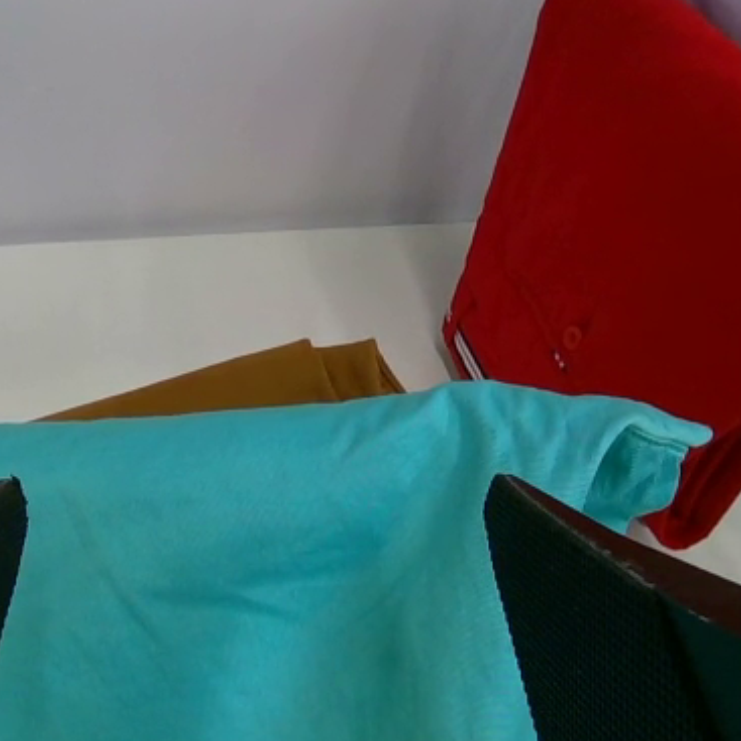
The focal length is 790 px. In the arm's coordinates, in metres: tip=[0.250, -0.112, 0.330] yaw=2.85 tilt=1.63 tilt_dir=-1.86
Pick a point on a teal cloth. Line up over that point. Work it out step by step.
Teal cloth: pixel (257, 677)
Spot straight below the gripper: (237, 711)
Error right in the picture ≈ 0.006 m
Error up in the picture ≈ 0.008 m
Picture right, in the arm's axes = (cos(yaw), sin(yaw)) = (cos(2.85), sin(2.85)) = (-0.958, 0.287)
Picture up, in the arm's axes = (-sin(yaw), cos(yaw)) = (-0.287, -0.958)
Move = error right * picture right + error up * picture up = 0.006 * (-0.958, 0.287) + 0.008 * (-0.287, -0.958) = (-0.008, -0.006) m
Goal = tip + move = (0.250, -0.112) + (-0.008, -0.006) = (0.242, -0.118) m
Length of the move = sqrt((-0.008)^2 + (-0.006)^2) = 0.010 m
Lined up before moving (within 0.02 m)? 0.010 < 0.02, so yes
